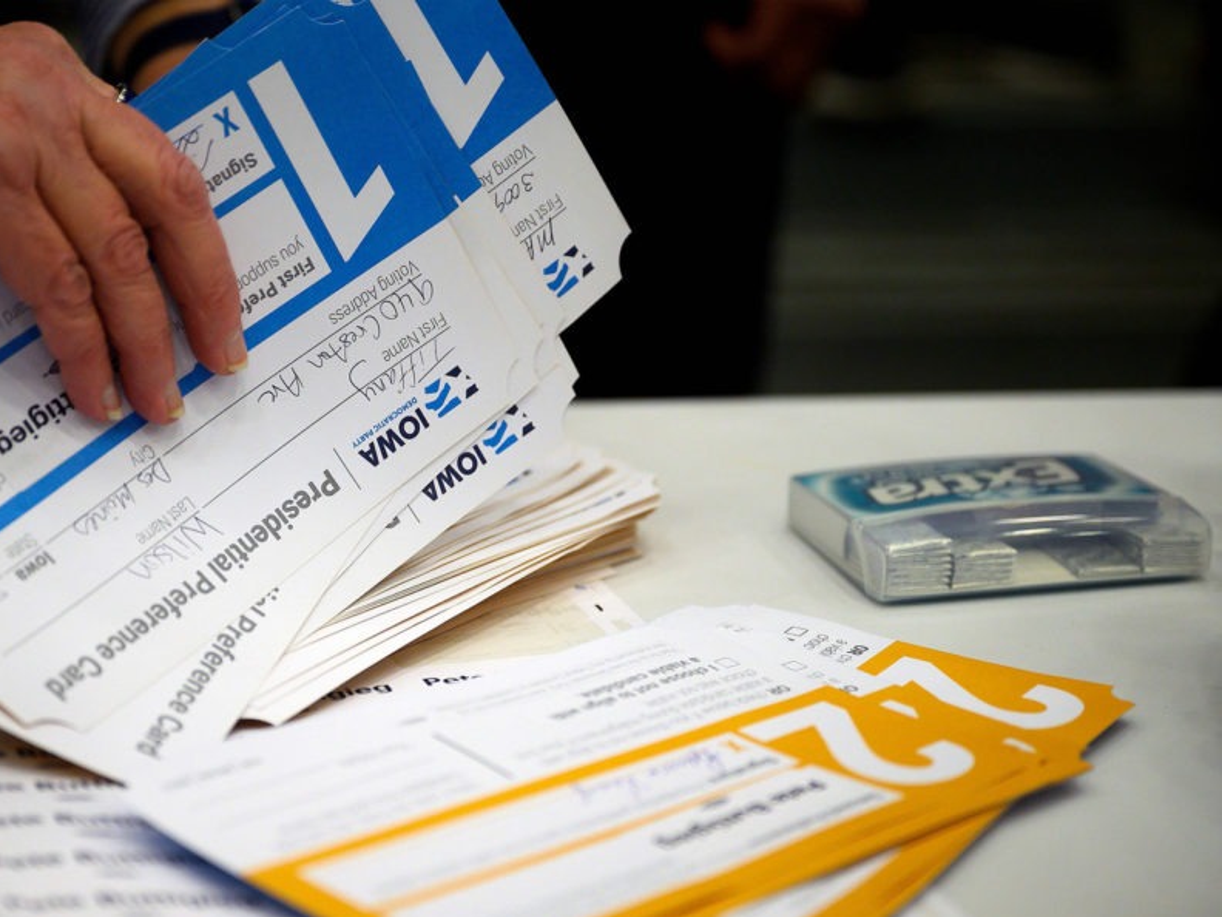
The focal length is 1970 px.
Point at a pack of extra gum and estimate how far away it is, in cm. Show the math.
Pixel: (995, 527)
Edge pixels: (789, 521), (1210, 530)
Span in pixels = √((1210 - 789)² + (530 - 521)²) = 421 px
Actual span ≈ 10.4 cm
Distance from the camera = focal length · actual span / span in pixels = 1970 · 10.4 / 421 = 48.7 cm
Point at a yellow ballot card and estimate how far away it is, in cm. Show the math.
Pixel: (582, 800)
Edge pixels: (156, 825), (1073, 761)
Span in pixels = √((1073 - 156)² + (825 - 761)²) = 919 px
Actual span ≈ 17.4 cm
Distance from the camera = focal length · actual span / span in pixels = 1970 · 17.4 / 919 = 37.3 cm
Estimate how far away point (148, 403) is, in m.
0.42
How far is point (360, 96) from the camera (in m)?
0.45
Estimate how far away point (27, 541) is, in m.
0.41
